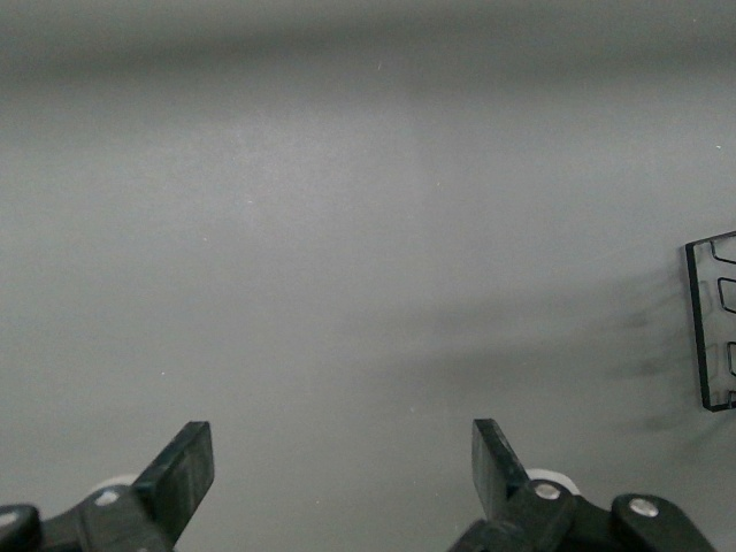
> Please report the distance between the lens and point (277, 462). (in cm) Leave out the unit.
59.1
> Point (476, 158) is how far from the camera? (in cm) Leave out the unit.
54.2
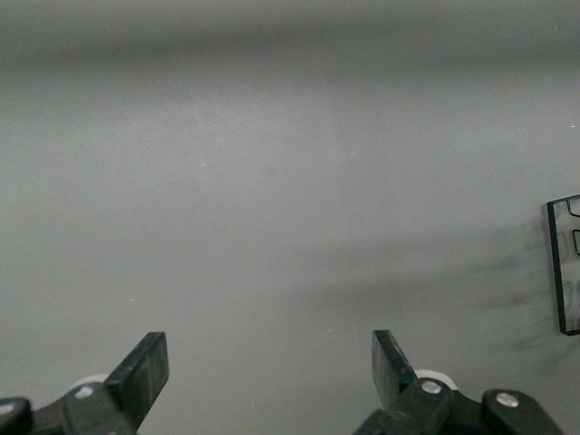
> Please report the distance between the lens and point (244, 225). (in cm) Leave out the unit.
55.8
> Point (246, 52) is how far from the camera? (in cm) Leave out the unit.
52.7
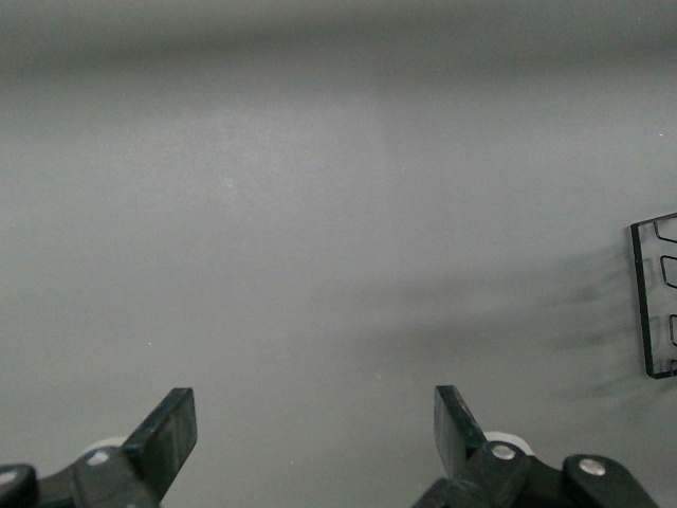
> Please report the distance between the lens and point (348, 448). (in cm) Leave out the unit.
59.6
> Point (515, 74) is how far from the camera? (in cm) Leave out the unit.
53.0
